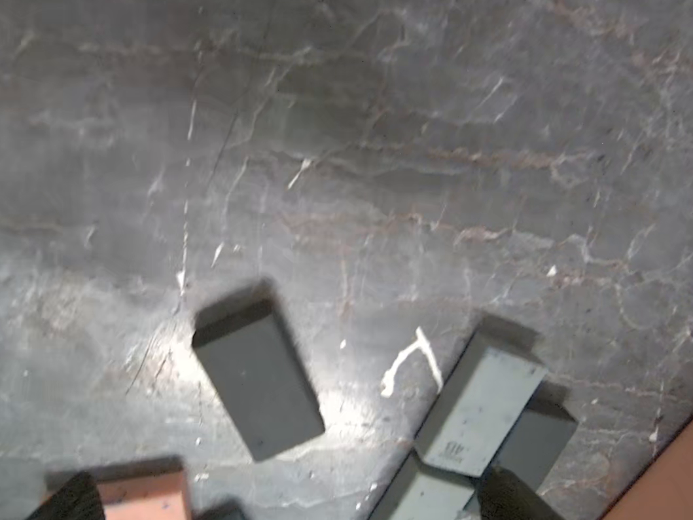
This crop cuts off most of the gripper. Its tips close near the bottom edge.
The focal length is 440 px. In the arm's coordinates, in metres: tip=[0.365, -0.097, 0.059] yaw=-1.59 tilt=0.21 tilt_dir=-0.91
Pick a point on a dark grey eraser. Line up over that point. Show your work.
Dark grey eraser: at (243, 348)
Where the gripper would land: (271, 395)
Error right in the image ~ -0.008 m
Error up in the image ~ 0.016 m
Image right, in the arm's axes = (cos(yaw), sin(yaw)) = (cos(-1.59), sin(-1.59)) = (-0.019, -1.000)
Image up, in the arm's axes = (-sin(yaw), cos(yaw)) = (1.000, -0.019)
Move = error right * image right + error up * image up = -0.008 * (-0.019, -1.000) + 0.016 * (1.000, -0.019) = (0.016, 0.008) m
New position = tip + move = (0.365, -0.097) + (0.016, 0.008) = (0.381, -0.089) m
Length of the move = sqrt(0.016**2 + 0.008**2) = 0.018 m
Lined up before the move (within 0.02 m)? 0.018 < 0.02, so yes
